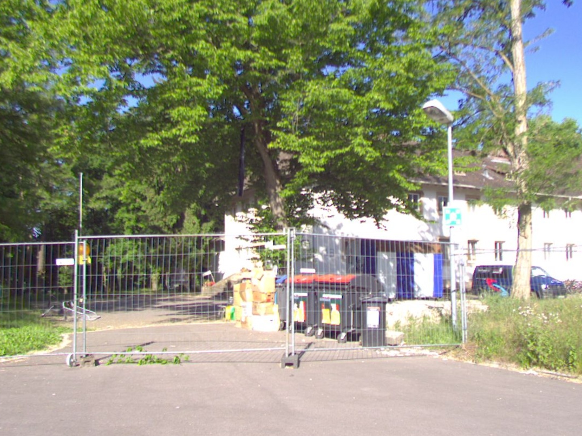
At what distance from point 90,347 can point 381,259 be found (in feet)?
41.8

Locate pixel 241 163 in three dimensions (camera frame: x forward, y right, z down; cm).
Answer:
(1822, -164, -177)

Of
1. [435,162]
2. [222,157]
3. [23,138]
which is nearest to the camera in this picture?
[435,162]

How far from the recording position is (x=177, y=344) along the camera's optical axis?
11.4 m

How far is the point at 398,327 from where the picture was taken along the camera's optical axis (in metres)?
12.0

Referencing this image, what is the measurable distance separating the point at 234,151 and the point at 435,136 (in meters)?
6.85

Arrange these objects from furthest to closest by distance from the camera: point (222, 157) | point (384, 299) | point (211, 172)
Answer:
point (222, 157) > point (211, 172) > point (384, 299)

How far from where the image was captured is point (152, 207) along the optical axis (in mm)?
42737

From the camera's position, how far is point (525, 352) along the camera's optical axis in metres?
8.45

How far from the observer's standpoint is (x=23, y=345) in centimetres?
1099

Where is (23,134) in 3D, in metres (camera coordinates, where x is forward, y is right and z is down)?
(23.37, -11.48, -3.43)

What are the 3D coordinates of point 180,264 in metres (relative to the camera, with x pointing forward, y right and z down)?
(41.64, -8.57, 3.49)

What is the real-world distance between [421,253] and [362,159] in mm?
9213

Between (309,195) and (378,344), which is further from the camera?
(309,195)

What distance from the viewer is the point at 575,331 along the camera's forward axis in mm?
8765

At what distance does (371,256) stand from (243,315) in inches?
334

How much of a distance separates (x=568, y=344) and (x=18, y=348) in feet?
32.9

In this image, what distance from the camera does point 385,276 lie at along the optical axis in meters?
21.5

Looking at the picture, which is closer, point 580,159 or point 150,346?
point 150,346

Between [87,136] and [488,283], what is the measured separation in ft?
69.3

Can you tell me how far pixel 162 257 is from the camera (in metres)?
39.9

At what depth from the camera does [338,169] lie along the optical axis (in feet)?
50.7
